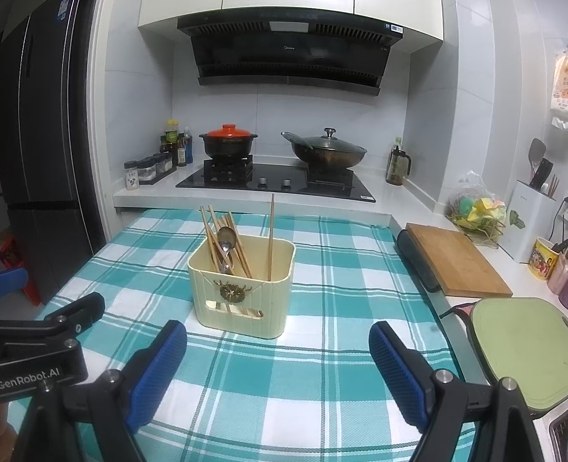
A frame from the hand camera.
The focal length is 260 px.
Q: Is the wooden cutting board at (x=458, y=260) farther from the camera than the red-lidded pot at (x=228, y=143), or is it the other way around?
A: the red-lidded pot
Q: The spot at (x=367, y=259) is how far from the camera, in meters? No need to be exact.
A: 0.65 meters
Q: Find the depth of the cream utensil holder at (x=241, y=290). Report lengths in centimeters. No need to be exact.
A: 36 centimeters
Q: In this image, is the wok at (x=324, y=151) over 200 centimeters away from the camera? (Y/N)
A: N
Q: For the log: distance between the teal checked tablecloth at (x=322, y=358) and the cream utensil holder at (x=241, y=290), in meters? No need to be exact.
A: 0.17 meters
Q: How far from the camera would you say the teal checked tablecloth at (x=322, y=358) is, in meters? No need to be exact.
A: 0.37 meters
